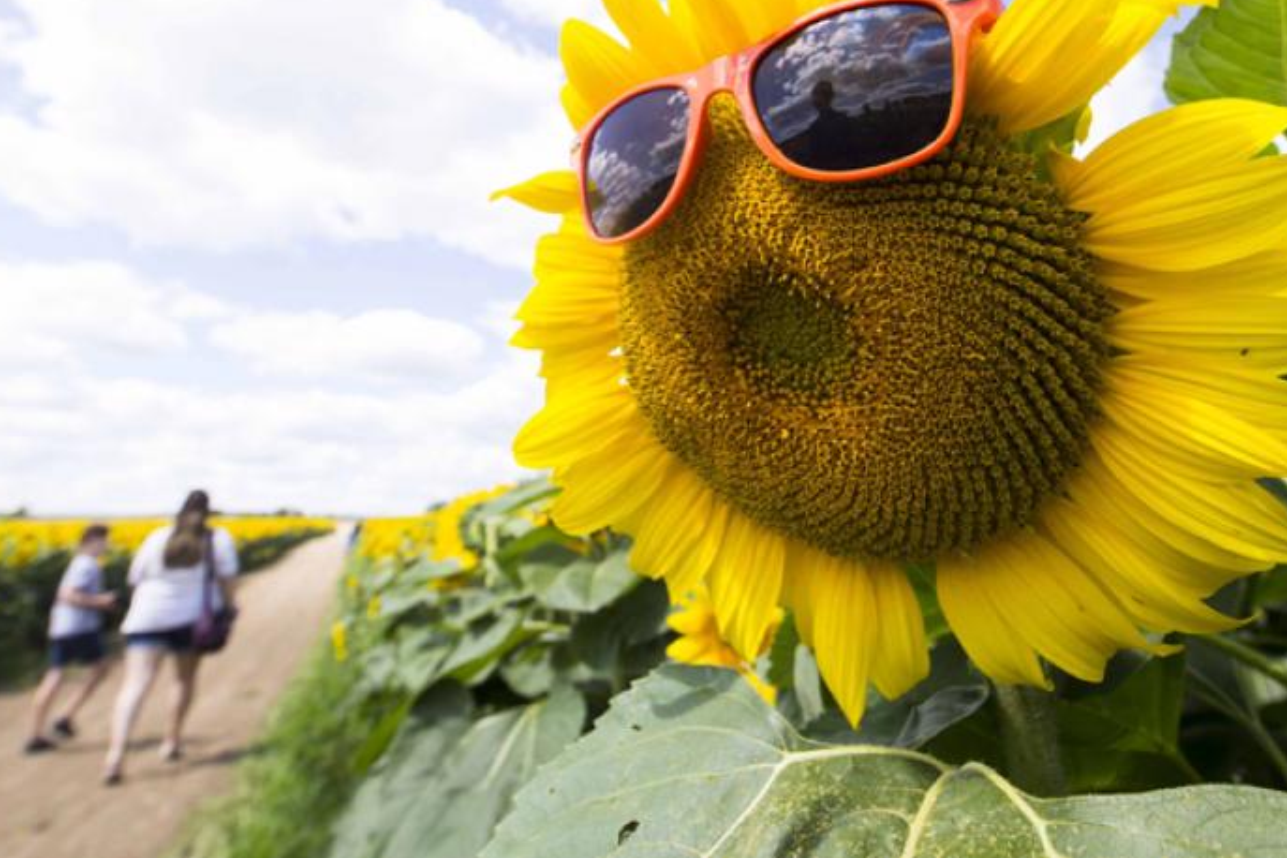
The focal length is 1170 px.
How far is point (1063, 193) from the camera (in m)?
0.34
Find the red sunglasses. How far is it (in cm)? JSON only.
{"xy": [797, 103], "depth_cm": 34.4}
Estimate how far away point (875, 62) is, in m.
0.33
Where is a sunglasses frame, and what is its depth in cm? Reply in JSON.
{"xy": [739, 83], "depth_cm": 35.8}
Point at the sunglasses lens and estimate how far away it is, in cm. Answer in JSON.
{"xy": [858, 87], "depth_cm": 33.4}
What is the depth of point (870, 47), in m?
0.33
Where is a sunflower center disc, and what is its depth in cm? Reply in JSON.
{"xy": [870, 343], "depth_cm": 34.9}
